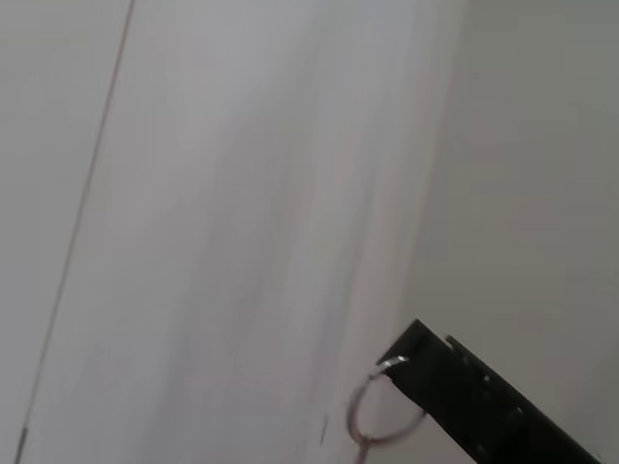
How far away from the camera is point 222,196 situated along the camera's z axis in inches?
31.91

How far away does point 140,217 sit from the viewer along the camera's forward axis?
68.0 centimetres

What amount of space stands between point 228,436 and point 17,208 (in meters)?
0.451

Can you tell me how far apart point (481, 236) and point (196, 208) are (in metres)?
0.884

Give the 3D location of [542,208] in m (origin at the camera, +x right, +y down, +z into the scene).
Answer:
(0.388, -0.040, 1.545)

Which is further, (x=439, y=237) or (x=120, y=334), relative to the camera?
(x=439, y=237)

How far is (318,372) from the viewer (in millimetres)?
1172

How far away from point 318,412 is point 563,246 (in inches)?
22.15

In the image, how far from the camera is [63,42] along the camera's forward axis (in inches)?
21.86

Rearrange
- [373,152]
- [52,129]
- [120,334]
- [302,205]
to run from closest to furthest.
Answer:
1. [52,129]
2. [120,334]
3. [302,205]
4. [373,152]

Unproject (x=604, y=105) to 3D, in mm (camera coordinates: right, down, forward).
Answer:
(490, -211, 1549)

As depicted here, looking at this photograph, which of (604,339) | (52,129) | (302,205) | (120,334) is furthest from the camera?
(604,339)

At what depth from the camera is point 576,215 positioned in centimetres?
153.2

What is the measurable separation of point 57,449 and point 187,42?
318mm

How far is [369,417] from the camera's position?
4.952 ft

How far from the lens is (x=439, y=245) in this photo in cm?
157.1

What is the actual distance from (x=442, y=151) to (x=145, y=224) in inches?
38.83

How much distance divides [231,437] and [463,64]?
92.0 centimetres

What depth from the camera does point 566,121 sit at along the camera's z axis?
5.116 feet

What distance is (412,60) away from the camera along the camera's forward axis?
4.400ft

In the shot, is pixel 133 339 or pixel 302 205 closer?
pixel 133 339

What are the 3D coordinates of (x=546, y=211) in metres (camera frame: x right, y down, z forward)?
(0.395, -0.035, 1.543)

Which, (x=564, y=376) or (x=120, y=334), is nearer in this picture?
(x=120, y=334)
